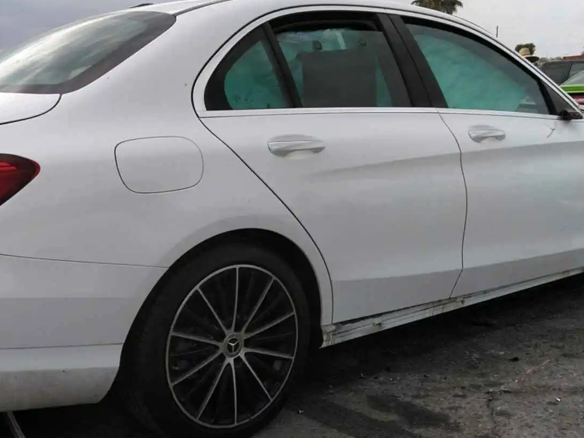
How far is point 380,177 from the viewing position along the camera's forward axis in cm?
301

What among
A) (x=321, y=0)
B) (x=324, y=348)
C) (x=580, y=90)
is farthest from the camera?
(x=580, y=90)

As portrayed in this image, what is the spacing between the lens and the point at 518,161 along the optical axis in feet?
12.0

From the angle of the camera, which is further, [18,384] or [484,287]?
[484,287]

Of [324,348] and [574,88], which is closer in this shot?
[324,348]

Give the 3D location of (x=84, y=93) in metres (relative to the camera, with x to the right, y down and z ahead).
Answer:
(-0.64, -0.39, 2.36)

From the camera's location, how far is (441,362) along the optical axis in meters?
3.58

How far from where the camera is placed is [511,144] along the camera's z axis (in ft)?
11.9

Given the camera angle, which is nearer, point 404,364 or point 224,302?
point 224,302

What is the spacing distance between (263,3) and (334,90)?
1.42 ft

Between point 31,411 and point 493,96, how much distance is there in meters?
2.53

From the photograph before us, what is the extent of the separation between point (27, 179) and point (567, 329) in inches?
116

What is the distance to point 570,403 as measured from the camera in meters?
3.12

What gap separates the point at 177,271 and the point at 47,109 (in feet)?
2.10

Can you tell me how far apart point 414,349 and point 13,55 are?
2255 millimetres

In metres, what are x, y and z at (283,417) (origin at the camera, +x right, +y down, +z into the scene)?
(-0.03, 0.77, 2.98)

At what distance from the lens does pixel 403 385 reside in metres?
3.30

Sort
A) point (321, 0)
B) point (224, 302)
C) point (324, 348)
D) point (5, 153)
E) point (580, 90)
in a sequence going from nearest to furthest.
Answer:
1. point (5, 153)
2. point (224, 302)
3. point (321, 0)
4. point (324, 348)
5. point (580, 90)

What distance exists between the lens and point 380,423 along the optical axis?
9.61 feet

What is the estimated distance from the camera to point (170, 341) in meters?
2.43

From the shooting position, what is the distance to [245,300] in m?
2.63

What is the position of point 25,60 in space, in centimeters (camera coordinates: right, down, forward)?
(-102, -60, 288)

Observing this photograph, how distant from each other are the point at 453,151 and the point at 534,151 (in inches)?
25.0
